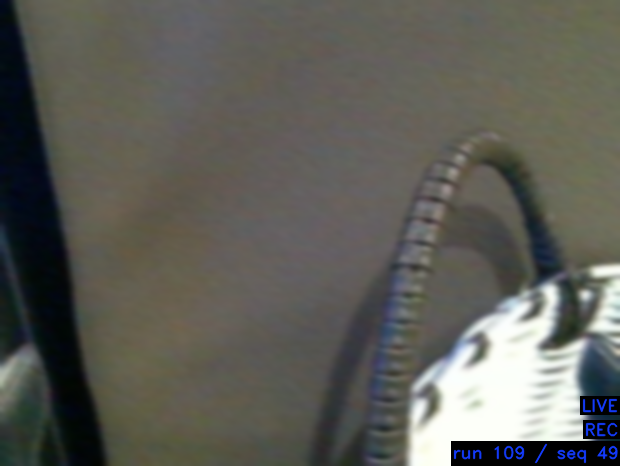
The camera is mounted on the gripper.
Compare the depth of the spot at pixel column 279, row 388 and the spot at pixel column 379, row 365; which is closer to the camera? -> The spot at pixel column 379, row 365.
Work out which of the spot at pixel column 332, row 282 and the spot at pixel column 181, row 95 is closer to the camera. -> The spot at pixel column 181, row 95.
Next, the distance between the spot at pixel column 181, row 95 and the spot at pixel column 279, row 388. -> 155 mm.
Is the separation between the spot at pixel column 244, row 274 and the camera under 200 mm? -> No.
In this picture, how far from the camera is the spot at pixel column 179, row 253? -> 285 mm.
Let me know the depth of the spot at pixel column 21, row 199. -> 284 mm.
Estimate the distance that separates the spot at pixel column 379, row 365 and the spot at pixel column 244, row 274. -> 134 mm.
